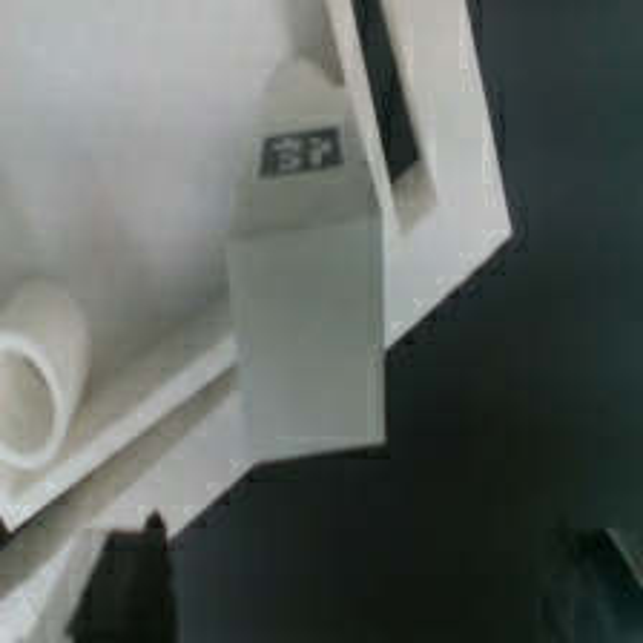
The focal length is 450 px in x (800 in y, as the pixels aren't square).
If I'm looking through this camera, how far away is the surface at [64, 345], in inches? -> 6
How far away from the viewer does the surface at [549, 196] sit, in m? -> 0.18
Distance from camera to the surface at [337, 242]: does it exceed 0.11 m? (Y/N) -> N
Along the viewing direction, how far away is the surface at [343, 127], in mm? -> 119
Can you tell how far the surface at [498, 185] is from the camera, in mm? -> 149
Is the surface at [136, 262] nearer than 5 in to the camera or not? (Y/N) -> N
